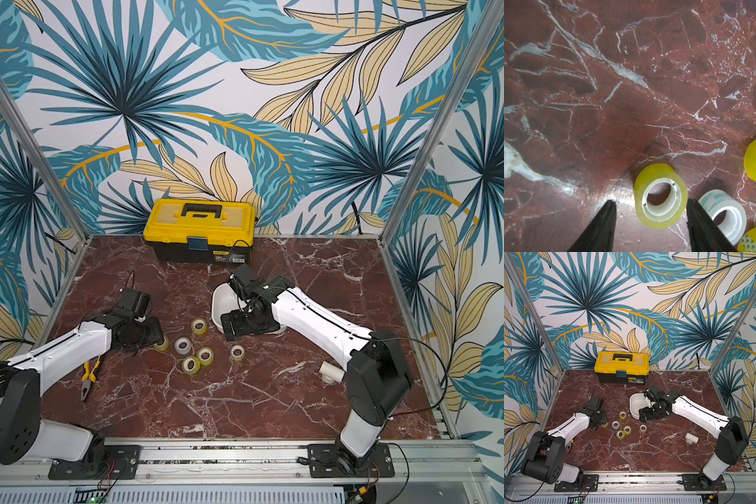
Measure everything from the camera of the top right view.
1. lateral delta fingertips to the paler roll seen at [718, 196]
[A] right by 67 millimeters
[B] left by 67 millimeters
A
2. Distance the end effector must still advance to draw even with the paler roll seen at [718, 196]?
33 millimeters
